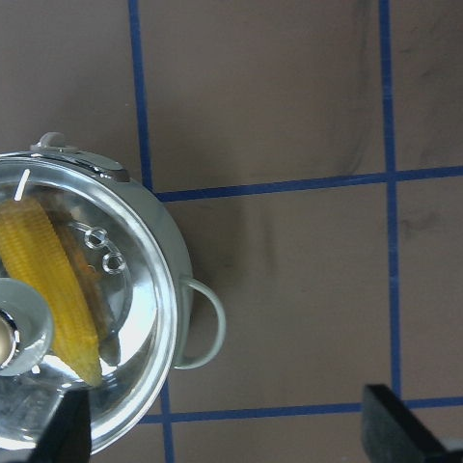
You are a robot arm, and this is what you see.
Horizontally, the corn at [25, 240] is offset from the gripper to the left.
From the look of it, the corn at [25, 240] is 38 centimeters from the camera.
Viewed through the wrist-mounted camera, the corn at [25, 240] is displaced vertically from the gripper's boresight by 3 centimeters up.
